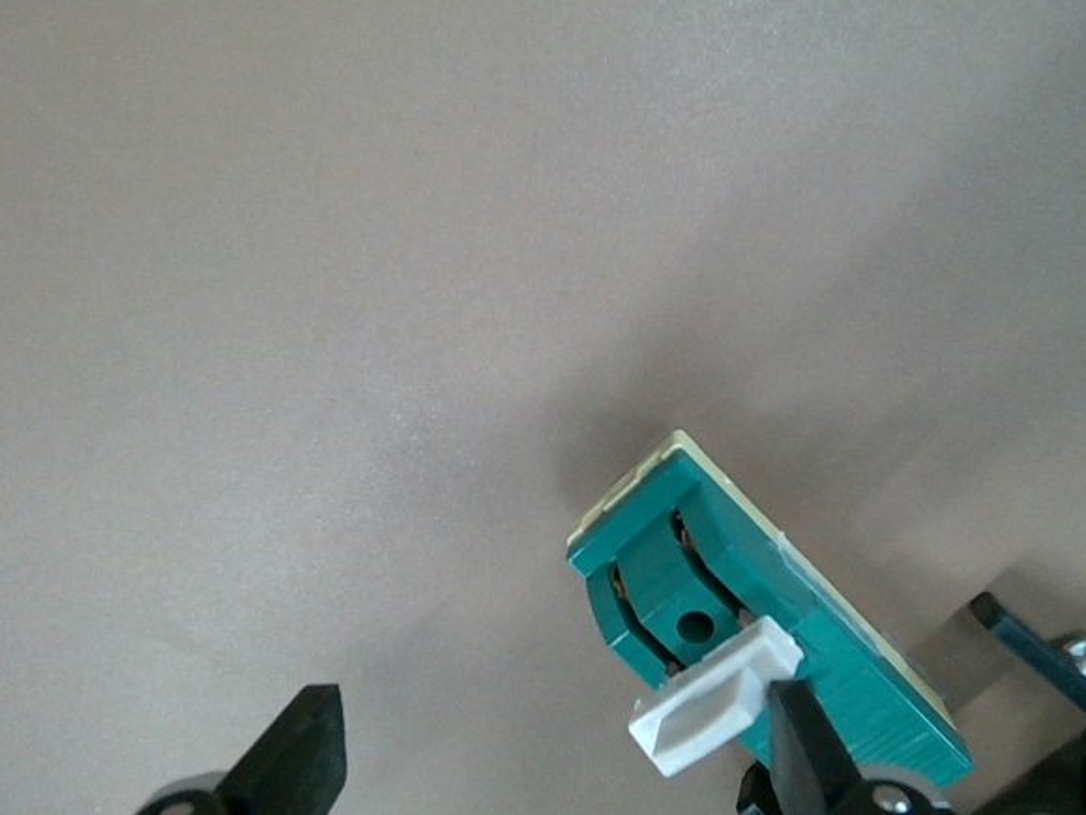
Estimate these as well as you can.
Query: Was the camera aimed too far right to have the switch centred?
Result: No
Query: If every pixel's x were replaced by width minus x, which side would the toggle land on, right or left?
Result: Left
